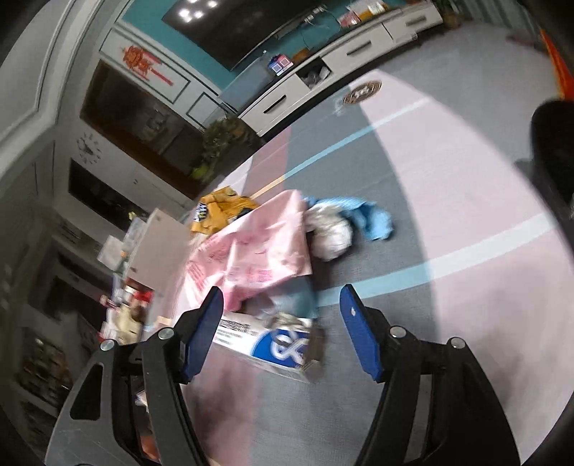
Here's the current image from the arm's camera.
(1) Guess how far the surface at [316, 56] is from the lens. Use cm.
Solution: I'd estimate 125.4 cm.
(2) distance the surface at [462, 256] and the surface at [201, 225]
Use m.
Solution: Straight line: 0.350 m.
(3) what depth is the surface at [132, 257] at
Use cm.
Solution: The depth is 42.7 cm.
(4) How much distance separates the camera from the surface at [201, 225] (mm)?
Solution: I'd say 348 mm.
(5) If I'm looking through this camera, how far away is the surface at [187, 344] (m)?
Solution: 0.071 m, roughly.
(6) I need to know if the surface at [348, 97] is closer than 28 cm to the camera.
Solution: No
